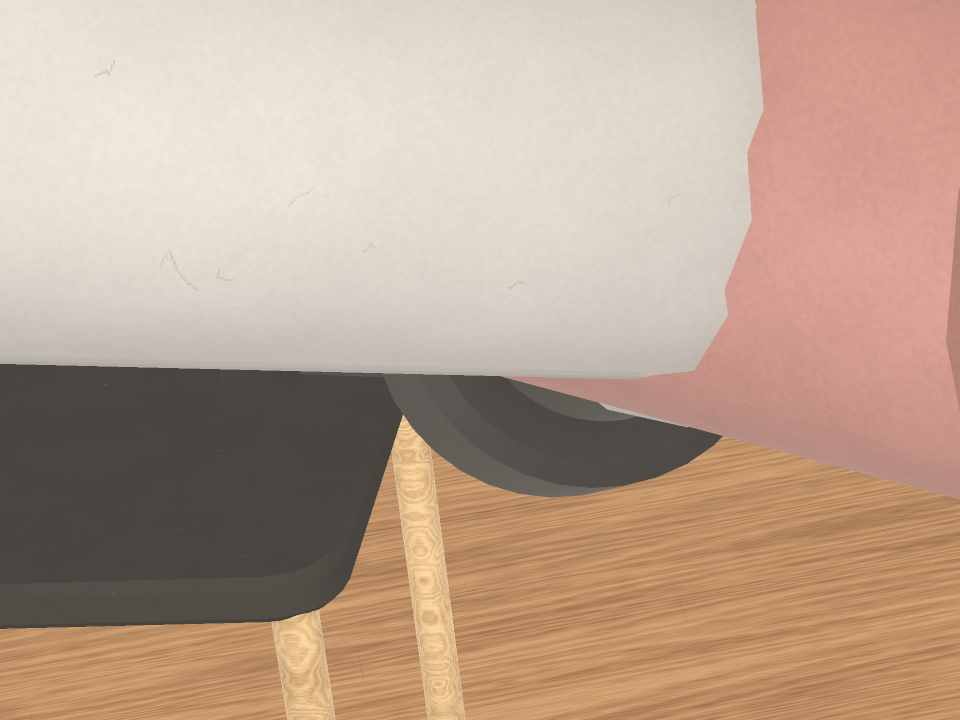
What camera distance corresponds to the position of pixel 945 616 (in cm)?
230.1

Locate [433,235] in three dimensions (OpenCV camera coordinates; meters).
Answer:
(-0.005, -0.013, 0.288)

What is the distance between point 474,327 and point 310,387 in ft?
4.834

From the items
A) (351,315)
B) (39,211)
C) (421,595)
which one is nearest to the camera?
(39,211)

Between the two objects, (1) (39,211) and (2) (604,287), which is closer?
(1) (39,211)

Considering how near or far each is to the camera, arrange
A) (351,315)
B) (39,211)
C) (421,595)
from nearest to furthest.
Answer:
(39,211) → (351,315) → (421,595)

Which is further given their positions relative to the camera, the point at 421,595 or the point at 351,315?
the point at 421,595

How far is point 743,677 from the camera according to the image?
2.250 m

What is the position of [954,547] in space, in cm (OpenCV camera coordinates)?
(41.5, 16.4, 240.0)

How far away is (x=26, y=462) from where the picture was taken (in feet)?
5.626

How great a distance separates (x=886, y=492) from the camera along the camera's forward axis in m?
2.500

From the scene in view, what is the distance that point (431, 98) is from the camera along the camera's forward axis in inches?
11.17

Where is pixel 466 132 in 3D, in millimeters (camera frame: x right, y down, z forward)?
(-1, -24, 286)

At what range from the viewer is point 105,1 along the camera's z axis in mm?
271

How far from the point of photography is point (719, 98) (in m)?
0.298

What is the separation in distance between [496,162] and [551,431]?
0.172m

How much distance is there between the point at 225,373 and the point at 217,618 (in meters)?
1.083

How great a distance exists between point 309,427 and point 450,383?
126.7cm

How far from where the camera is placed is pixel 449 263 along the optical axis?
0.953ft

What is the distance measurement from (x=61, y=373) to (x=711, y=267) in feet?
5.100

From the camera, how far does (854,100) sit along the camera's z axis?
0.294 m

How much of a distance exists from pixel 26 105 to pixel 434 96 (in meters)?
0.043
